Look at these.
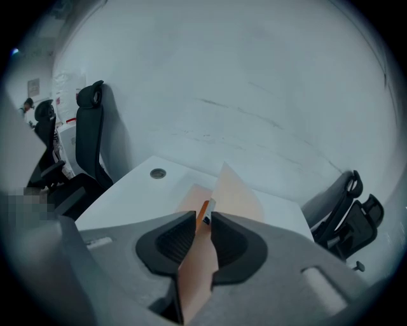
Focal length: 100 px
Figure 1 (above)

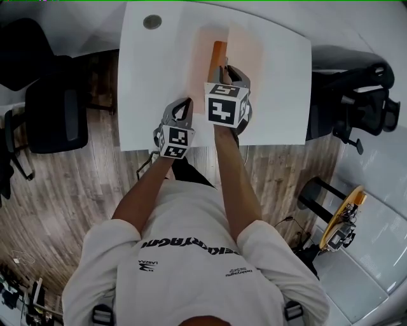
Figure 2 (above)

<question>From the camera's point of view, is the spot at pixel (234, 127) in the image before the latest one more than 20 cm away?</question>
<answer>yep</answer>
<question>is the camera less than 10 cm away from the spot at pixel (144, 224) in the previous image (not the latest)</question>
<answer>yep</answer>
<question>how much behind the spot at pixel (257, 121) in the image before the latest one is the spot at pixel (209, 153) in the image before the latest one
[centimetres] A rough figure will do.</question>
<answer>11 cm</answer>
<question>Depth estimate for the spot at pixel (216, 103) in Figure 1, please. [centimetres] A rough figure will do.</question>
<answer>33 cm</answer>
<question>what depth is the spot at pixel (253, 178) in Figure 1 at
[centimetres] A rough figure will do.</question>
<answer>45 cm</answer>
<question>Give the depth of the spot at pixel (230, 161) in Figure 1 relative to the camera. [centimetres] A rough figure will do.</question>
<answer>43 cm</answer>
